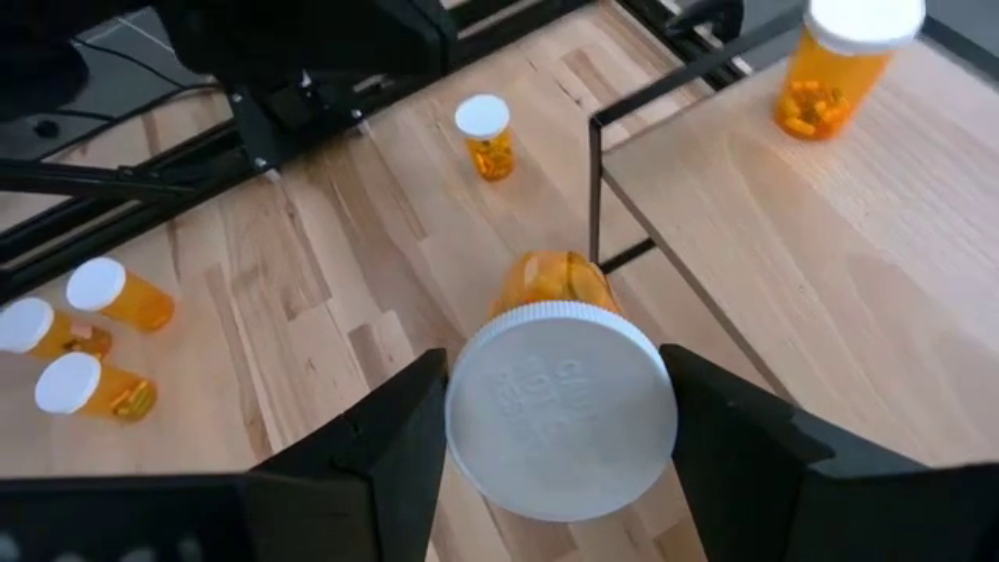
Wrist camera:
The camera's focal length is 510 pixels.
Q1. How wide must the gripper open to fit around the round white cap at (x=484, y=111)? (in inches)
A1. approx. 1.7 in

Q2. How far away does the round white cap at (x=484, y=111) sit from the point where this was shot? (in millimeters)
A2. approx. 426 mm

